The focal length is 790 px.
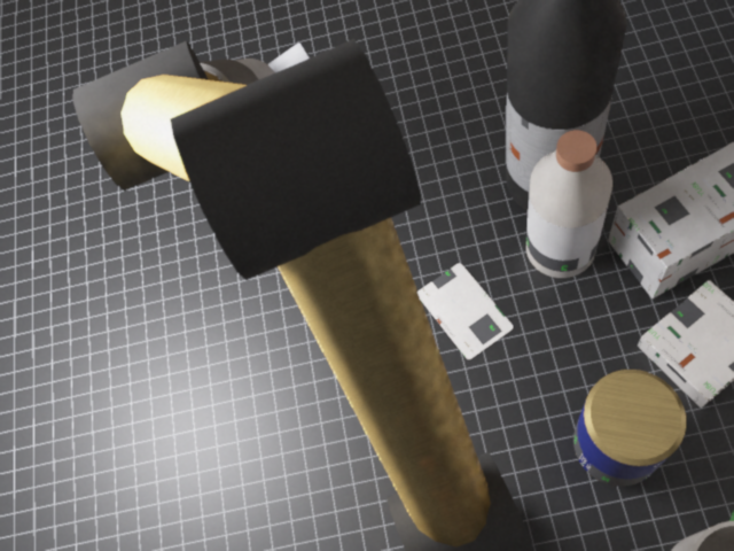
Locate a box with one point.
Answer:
(696,343)

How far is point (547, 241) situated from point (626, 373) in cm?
14.7

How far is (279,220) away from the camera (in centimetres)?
29.5

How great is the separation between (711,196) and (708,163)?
34 mm

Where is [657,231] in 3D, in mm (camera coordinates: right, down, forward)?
(254, -39, 691)

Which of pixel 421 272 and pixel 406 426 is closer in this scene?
pixel 406 426

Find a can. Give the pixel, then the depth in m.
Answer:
(629, 427), 0.595 m

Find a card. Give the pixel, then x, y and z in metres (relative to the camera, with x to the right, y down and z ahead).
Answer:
(465, 311), at (0.095, 0.035, 0.767)

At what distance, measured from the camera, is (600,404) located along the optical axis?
0.605 meters

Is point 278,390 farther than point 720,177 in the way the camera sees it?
Yes

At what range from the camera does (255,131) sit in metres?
0.289

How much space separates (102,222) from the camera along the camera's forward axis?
87.4 centimetres

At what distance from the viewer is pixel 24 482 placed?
769 mm

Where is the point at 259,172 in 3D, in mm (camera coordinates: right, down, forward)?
(-39, -37, 288)

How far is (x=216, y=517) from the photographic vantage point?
727 mm

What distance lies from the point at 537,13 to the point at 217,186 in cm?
36.7

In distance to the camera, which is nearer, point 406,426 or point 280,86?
point 280,86

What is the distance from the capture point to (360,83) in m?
0.290

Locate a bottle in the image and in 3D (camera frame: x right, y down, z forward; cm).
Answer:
[567,207], at (16.3, -5.6, 64.5)

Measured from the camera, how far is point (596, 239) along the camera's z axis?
0.716m

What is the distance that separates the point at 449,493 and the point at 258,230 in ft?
0.801
